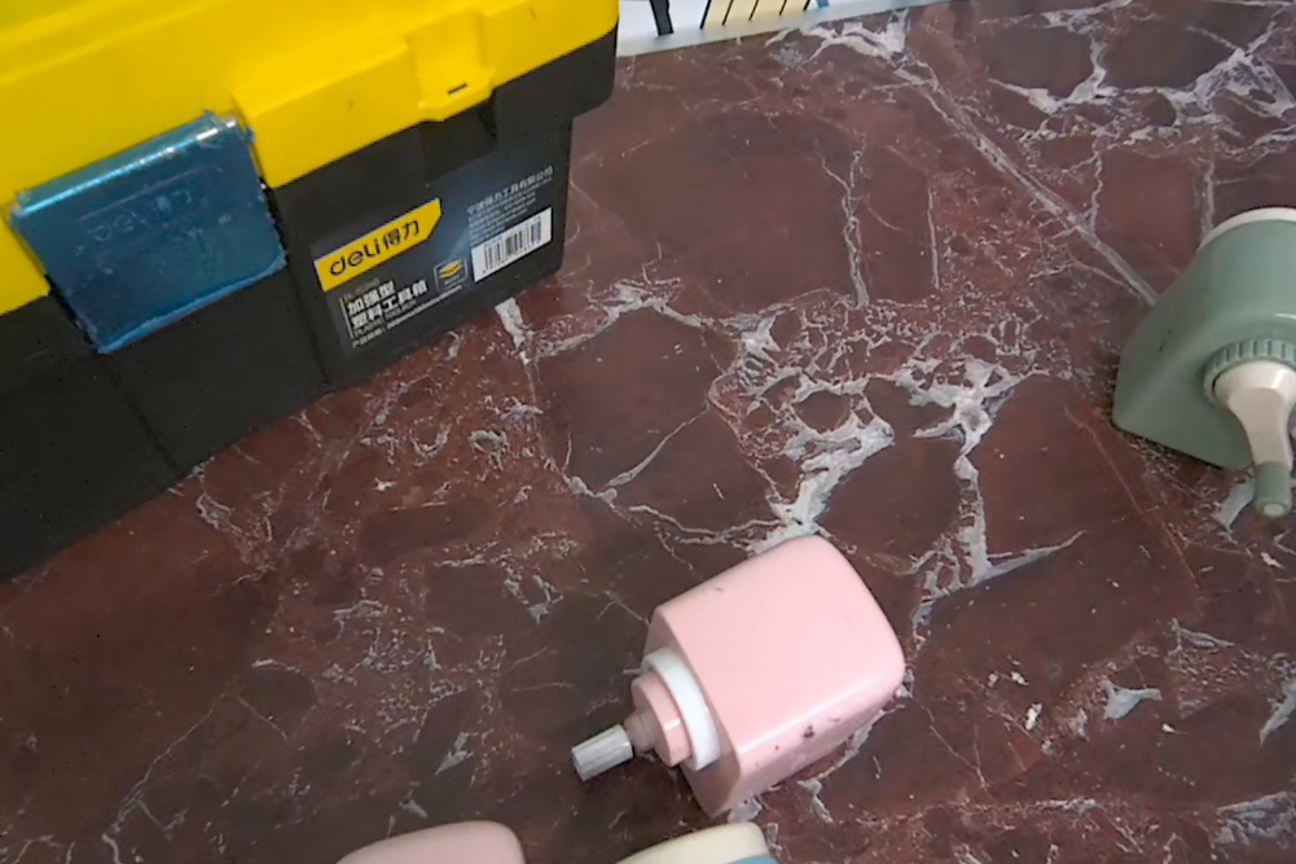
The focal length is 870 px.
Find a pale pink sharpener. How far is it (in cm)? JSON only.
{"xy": [773, 665], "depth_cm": 25.9}
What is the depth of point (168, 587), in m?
0.347
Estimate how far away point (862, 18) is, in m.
0.546
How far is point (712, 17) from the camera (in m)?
0.563
